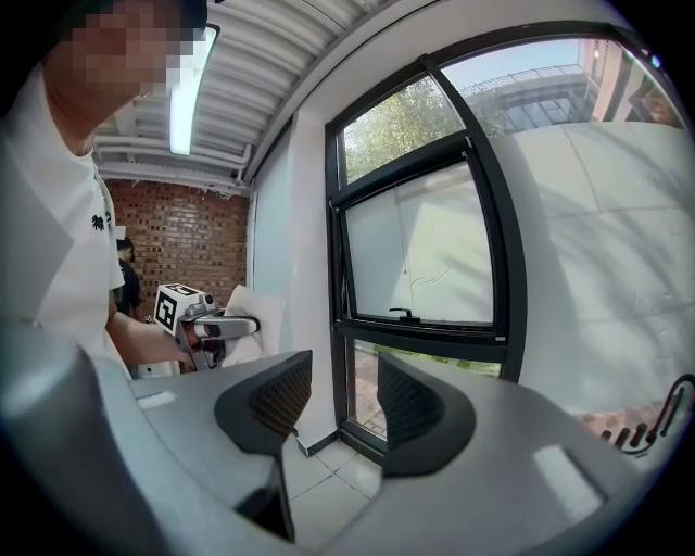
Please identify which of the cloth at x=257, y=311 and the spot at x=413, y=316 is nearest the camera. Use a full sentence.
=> Looking at the cloth at x=257, y=311 and the spot at x=413, y=316, the camera sits closer to the cloth at x=257, y=311.
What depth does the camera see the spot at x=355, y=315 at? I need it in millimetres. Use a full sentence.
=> Seen from the camera, the spot at x=355, y=315 lies at a depth of 1059 mm.
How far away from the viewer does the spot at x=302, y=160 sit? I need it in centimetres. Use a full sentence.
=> The distance from the camera to the spot at x=302, y=160 is 97.3 cm.
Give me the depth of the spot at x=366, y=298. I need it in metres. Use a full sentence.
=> The spot at x=366, y=298 is at a depth of 1.019 m.
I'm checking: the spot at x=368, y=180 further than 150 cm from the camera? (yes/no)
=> No.
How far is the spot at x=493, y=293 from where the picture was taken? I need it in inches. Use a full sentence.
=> The distance between the lens and the spot at x=493, y=293 is 21.2 in.
